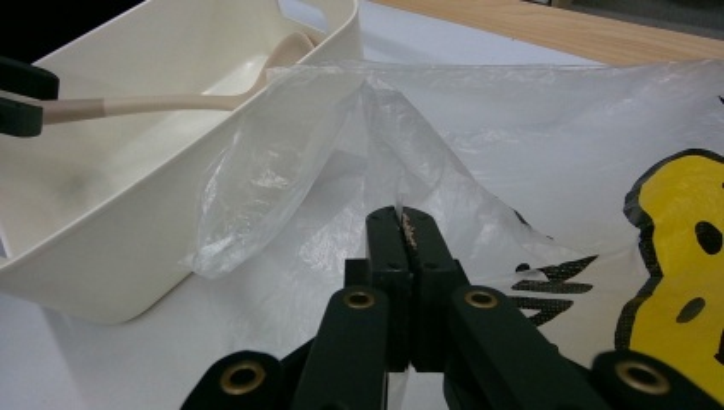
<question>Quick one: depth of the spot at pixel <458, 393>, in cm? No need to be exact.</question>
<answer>7 cm.</answer>
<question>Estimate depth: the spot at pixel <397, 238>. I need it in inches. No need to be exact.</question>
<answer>4 in.</answer>
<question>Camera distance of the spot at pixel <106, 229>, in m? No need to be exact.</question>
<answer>0.19 m.</answer>
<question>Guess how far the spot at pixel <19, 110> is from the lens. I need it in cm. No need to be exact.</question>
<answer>23 cm.</answer>
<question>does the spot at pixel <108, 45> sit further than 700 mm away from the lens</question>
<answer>No.</answer>
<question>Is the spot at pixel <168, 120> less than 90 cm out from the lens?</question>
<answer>Yes.</answer>
